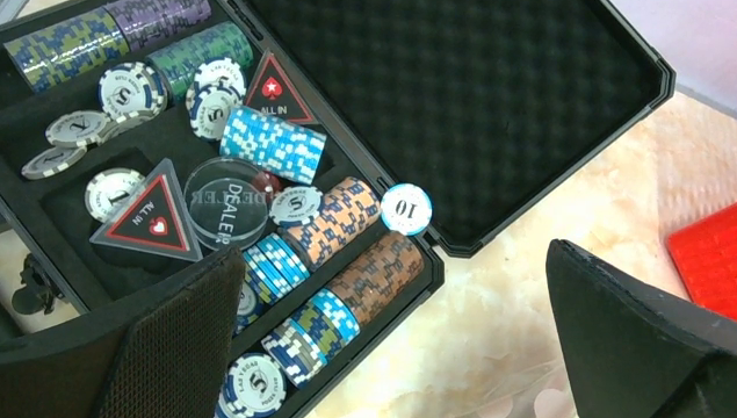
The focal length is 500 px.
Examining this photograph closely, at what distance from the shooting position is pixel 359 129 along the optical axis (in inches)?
15.93

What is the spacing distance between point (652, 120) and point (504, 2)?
329 millimetres

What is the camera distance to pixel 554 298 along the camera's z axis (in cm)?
13.9

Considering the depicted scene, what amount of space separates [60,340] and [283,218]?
272mm

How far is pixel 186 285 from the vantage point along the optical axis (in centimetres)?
10.6

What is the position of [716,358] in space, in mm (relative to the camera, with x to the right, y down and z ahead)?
(49, 21, 68)

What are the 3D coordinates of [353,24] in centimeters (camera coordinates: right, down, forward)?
(-1.2, -14.9, 40.2)

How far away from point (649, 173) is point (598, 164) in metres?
0.073

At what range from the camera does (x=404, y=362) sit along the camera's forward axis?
0.407m

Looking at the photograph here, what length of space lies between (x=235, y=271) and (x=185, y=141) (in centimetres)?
24.6

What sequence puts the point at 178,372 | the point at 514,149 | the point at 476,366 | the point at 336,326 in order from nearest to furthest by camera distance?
the point at 178,372 < the point at 336,326 < the point at 514,149 < the point at 476,366

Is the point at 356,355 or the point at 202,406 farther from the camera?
the point at 356,355

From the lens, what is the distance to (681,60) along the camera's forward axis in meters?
0.624

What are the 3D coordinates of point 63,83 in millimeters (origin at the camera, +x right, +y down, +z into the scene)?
(-206, -85, 345)

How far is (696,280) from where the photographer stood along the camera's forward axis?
19.42 inches

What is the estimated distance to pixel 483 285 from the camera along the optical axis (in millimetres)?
449

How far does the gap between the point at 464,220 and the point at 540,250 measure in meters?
0.130

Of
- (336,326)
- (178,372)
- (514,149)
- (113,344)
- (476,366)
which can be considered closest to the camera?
(113,344)

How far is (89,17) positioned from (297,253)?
0.714 feet

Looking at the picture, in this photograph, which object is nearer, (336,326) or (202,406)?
(202,406)

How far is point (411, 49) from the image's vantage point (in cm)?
39.5

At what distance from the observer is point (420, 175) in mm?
400

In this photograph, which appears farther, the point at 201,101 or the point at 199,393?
the point at 201,101
